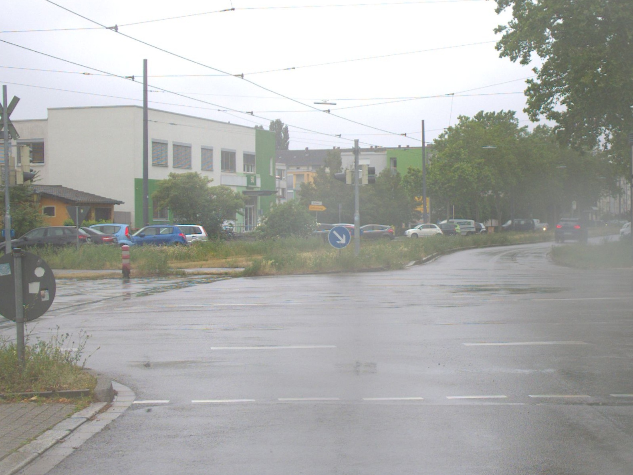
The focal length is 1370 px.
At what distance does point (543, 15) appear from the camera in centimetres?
5010

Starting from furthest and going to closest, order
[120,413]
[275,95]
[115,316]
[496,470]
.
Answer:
[275,95]
[115,316]
[120,413]
[496,470]

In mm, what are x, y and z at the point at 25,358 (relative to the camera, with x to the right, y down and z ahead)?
(-2496, 1031, 11798)

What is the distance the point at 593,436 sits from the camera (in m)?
9.24

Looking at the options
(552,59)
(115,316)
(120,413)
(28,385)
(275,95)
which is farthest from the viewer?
(552,59)

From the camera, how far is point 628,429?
9.80m

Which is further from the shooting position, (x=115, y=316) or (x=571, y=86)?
(x=571, y=86)

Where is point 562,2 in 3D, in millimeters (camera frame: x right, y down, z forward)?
(9269, -8803, 51690)

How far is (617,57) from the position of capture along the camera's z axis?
4885 cm

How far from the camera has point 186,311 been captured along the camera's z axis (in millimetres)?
20907

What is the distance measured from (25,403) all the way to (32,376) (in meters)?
0.72

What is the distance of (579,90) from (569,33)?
839cm

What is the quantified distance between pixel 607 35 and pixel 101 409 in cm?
4140

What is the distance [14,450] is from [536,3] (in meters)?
50.5

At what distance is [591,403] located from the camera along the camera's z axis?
11.3m

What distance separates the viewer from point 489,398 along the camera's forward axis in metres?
11.2

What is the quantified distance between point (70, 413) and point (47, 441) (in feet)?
3.69

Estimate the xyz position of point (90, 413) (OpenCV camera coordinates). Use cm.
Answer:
(-173, 133, 1051)

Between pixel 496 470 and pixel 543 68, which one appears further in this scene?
pixel 543 68

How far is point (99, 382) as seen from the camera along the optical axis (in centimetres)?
1136

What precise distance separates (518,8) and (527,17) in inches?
22.3

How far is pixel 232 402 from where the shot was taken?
10987mm

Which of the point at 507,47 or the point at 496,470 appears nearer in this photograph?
the point at 496,470
